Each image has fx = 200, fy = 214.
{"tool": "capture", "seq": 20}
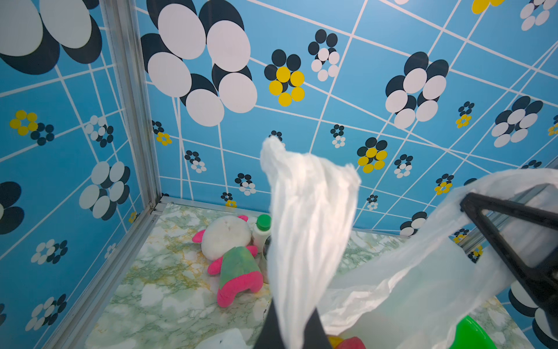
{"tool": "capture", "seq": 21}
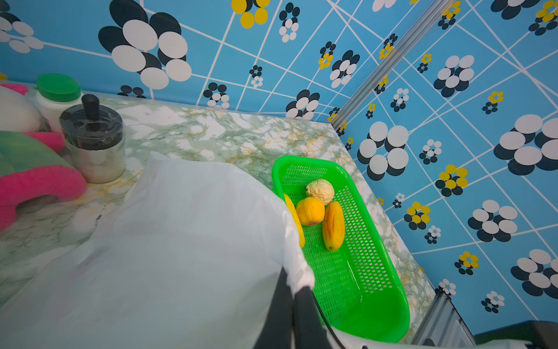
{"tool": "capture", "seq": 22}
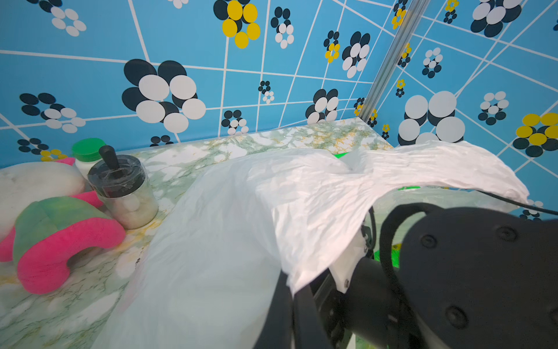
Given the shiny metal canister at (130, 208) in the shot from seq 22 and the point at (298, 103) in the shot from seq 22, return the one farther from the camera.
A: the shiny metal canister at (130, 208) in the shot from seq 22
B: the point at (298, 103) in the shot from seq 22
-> B
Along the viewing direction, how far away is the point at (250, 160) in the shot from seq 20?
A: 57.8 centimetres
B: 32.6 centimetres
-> A
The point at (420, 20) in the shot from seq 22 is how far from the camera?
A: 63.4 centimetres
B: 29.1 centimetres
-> A
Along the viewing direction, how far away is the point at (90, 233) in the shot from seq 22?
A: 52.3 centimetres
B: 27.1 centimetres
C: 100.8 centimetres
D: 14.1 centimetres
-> B
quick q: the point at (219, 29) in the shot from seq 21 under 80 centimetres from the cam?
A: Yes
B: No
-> A
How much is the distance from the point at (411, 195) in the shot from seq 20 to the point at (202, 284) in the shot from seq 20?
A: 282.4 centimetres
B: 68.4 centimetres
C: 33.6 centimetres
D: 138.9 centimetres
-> B
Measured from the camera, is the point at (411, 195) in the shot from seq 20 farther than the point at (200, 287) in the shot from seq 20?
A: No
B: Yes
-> B
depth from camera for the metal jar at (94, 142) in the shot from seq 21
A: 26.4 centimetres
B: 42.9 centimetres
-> A
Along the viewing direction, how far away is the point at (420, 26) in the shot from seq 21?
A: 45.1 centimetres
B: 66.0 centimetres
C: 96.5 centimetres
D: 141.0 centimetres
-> B
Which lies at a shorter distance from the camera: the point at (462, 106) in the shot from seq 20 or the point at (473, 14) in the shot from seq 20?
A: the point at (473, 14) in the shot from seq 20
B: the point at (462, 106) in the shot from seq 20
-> A
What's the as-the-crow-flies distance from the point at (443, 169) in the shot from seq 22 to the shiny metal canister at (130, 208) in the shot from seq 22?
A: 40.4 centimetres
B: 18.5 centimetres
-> A
